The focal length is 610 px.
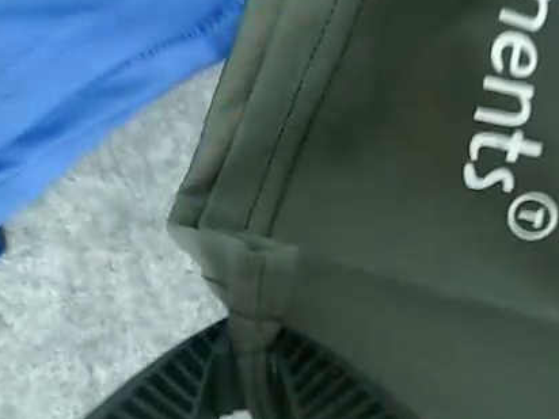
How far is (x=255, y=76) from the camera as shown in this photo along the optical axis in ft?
0.518

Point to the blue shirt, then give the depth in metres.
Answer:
(31, 57), 0.170 metres

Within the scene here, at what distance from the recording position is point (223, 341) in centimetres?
12.1

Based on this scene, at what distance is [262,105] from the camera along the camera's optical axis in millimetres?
158

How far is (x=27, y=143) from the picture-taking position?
17.9 cm

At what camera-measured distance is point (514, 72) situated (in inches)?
6.39

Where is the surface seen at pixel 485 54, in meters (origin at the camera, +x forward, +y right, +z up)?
(0.163, 0.054, 0.041)

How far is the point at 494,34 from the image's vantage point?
0.162 m

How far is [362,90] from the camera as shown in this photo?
163 millimetres

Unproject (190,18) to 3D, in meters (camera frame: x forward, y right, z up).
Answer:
(0.157, -0.022, 0.048)

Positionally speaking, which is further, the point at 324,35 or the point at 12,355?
the point at 12,355

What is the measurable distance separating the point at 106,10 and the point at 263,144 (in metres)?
0.050

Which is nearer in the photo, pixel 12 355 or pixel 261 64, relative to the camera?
pixel 261 64

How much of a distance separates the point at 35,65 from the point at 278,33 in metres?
0.069

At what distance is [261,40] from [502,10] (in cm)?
6.4

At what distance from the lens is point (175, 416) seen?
0.099m

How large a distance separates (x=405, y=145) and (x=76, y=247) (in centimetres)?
10.4
